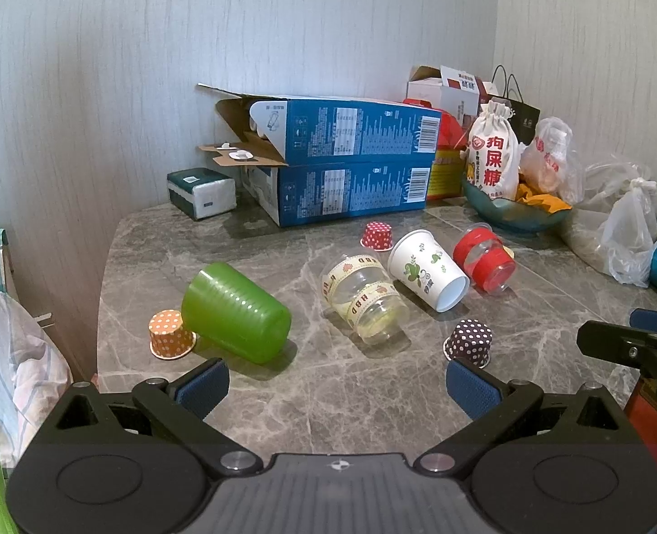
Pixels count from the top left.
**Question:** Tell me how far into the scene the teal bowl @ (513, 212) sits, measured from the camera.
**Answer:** 53.4 centimeters

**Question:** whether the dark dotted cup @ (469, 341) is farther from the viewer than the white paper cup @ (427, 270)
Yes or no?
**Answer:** no

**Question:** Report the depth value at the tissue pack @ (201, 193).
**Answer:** 54.5 centimeters

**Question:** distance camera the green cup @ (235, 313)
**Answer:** 26.6 centimeters

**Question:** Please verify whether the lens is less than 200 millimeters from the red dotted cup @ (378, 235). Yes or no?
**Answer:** no

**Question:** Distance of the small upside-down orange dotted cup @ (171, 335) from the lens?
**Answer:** 27.9 centimeters

